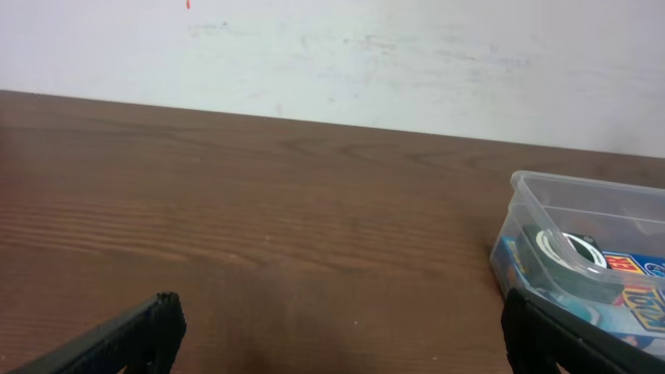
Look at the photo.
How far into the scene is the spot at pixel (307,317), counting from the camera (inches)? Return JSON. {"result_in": 10.9}
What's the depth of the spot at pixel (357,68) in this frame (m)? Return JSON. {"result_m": 0.552}
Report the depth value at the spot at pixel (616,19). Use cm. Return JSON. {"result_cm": 51.8}
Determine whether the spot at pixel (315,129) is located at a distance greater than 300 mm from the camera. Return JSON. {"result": true}
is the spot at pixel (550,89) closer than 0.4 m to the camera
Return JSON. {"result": false}
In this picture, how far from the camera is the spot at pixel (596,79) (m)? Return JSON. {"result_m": 0.566}
